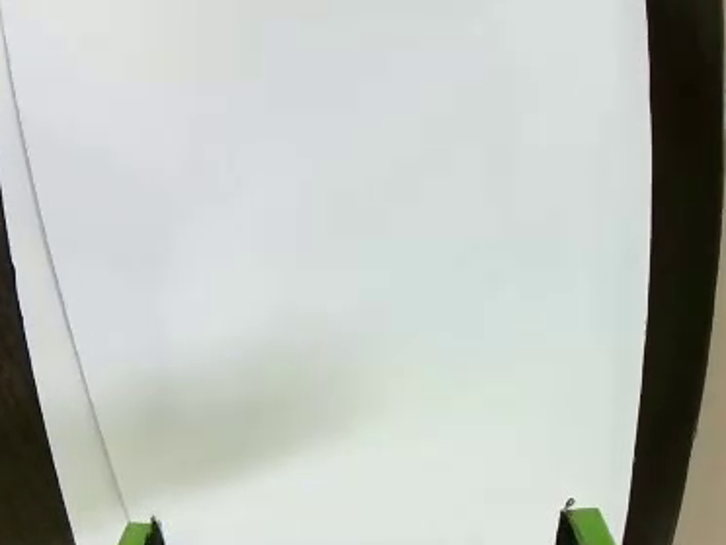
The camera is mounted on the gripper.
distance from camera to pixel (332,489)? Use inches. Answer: 8.1 in.
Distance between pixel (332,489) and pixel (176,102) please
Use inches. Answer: Roughly 4.8 in.
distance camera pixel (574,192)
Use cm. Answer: 23.5 cm.
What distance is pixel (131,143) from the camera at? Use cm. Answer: Maybe 14.8 cm.
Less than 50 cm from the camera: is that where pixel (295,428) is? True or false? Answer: true
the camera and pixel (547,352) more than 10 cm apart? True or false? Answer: true
